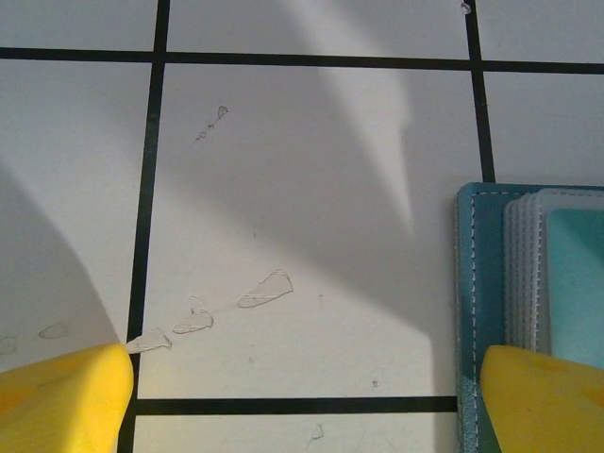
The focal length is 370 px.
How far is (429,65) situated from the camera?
117 mm

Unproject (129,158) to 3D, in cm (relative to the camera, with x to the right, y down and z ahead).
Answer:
(-4.9, -2.0, 10.7)

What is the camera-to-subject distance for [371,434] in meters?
0.095

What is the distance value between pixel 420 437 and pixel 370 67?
0.106 m

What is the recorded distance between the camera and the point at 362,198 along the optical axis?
10.7 centimetres

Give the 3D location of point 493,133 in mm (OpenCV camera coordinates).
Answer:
(59, -29, 113)

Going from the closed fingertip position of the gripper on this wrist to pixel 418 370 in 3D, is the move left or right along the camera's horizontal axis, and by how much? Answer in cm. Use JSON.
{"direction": "right", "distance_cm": 3.0}

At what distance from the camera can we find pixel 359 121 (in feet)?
0.368

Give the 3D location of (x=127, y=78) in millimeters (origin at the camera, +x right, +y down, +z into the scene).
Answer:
(-52, -45, 112)

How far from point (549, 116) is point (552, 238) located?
0.046 m

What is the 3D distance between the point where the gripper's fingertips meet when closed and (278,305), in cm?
1.7

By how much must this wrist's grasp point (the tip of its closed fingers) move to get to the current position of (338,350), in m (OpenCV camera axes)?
(0.009, -0.002, 0.005)

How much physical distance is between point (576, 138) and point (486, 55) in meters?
0.038

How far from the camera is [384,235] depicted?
4.15 inches

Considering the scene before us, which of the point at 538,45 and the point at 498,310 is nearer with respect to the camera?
the point at 498,310

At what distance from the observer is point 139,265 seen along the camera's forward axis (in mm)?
101

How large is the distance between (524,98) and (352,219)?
0.068 meters

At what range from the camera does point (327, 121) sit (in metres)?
0.112

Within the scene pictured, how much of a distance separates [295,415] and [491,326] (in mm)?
56

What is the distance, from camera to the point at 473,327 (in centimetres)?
9.7

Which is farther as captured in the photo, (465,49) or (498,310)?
(465,49)

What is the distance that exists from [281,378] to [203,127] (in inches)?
2.91

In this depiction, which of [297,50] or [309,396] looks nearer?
[309,396]

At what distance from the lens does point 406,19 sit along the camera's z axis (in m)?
0.120

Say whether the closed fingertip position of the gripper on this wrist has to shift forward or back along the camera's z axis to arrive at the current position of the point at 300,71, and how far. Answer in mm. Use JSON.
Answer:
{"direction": "forward", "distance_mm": 21}
